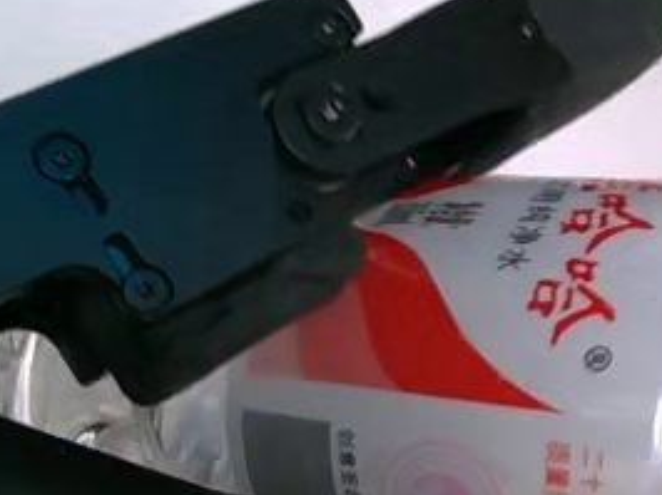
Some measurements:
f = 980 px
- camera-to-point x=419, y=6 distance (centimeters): 25
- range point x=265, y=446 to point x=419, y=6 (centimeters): 18
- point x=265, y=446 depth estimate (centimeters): 10
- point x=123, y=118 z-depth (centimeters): 8
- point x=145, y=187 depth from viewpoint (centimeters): 8
